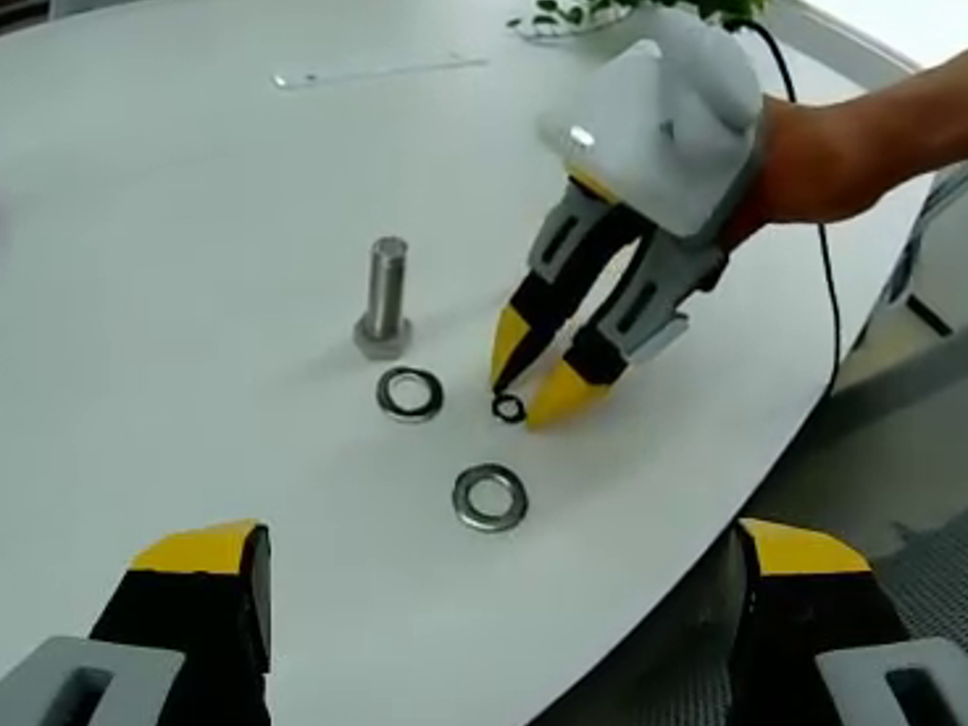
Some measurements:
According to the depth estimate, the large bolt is 30.2 centimeters from the camera.
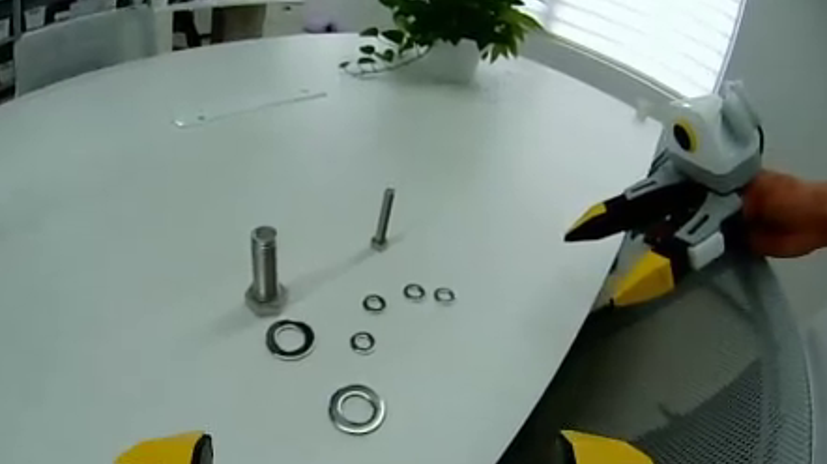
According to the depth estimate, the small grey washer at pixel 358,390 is 26.0 centimeters from the camera.
